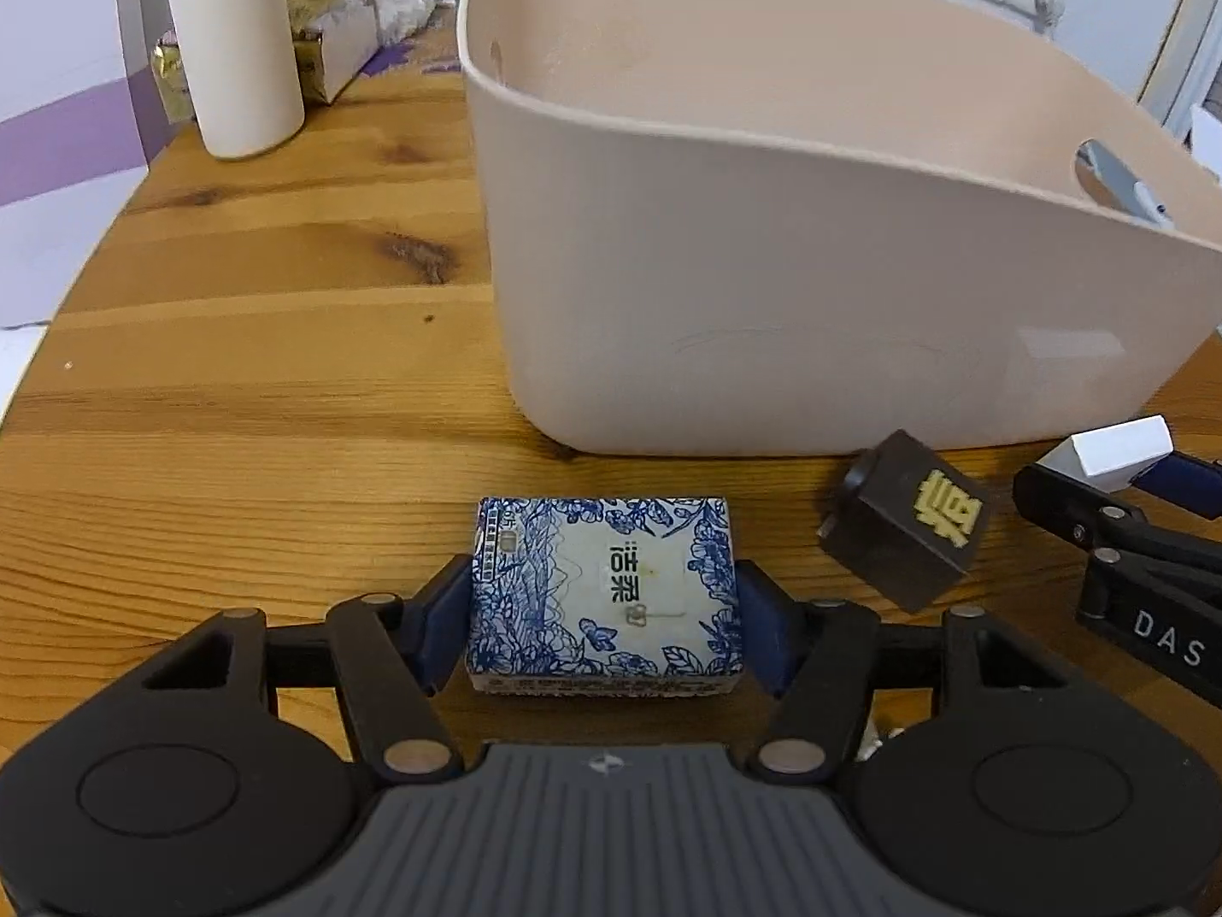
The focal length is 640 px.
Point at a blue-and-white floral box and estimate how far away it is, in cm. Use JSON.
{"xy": [605, 595], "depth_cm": 13.2}
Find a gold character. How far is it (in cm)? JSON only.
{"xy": [948, 508], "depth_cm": 16.1}
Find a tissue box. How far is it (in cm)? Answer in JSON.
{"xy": [331, 31], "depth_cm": 30.8}
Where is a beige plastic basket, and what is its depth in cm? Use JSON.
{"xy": [776, 270], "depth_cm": 12.3}
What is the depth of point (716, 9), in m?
0.24
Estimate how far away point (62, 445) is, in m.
0.18
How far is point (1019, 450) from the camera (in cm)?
21.3
